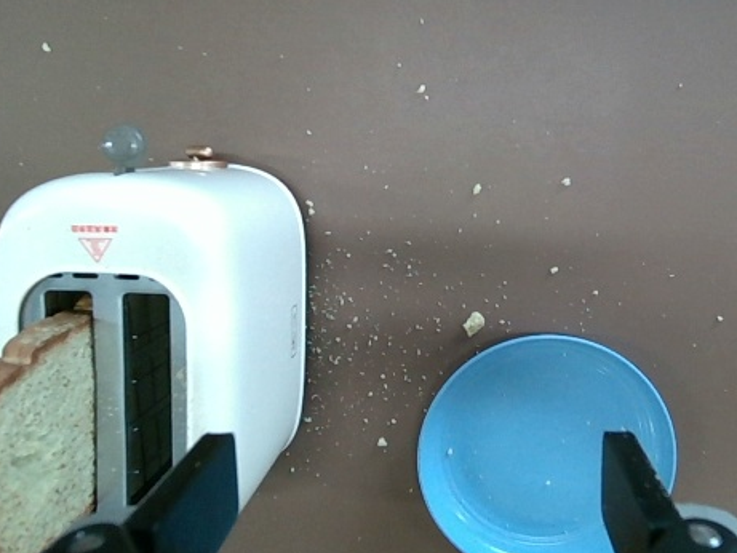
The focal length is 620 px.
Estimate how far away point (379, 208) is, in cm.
47.6
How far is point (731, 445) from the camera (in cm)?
49.3
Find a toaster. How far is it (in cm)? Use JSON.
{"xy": [184, 253], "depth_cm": 31.8}
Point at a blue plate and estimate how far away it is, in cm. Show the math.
Position in the image: (513, 427)
Edges: (465, 552), (622, 356)
Size in the image = √((622 - 465)² + (552 - 356)²) = 251 px
True size ≈ 19.6 cm
Depth = focal length × true size / size in the image = 620 × 19.6 / 251 = 48.4 cm
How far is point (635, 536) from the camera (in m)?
0.118
